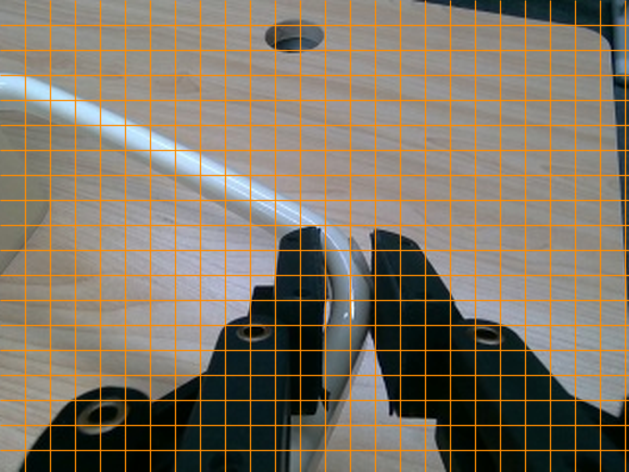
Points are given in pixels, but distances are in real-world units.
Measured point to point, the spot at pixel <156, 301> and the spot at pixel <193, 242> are 4 centimeters apart.
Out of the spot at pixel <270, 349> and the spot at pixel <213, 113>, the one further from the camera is the spot at pixel <213, 113>.
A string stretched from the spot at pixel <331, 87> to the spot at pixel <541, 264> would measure 19 centimeters.
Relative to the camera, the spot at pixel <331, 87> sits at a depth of 32 centimeters.
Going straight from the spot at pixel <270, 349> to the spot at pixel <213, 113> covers 27 centimeters.
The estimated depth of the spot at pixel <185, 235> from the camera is 25 centimeters.
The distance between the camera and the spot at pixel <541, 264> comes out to 24 centimeters.
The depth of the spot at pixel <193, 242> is 25 centimeters.
